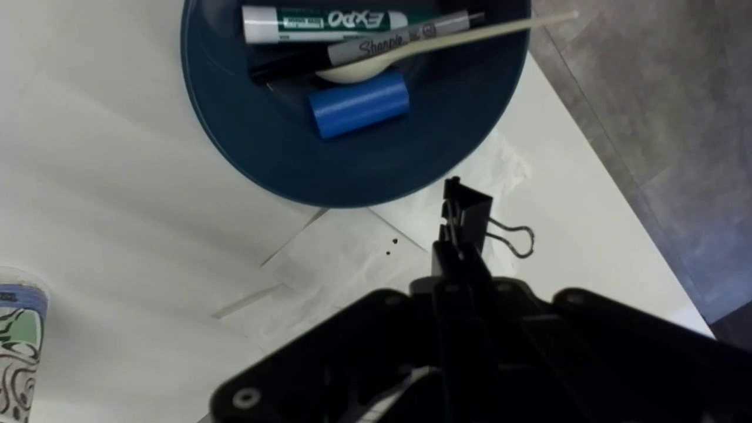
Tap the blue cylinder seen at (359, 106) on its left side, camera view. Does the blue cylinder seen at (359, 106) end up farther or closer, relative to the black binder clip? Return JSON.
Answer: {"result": "closer"}
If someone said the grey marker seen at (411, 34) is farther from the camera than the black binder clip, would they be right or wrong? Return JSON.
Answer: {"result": "right"}
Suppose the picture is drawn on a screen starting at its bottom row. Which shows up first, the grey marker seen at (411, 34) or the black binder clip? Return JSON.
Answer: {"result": "the black binder clip"}
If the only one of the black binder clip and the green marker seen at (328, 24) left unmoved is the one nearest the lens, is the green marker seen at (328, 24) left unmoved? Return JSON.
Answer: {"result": "no"}
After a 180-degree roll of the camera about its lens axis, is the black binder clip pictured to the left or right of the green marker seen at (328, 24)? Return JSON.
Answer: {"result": "left"}
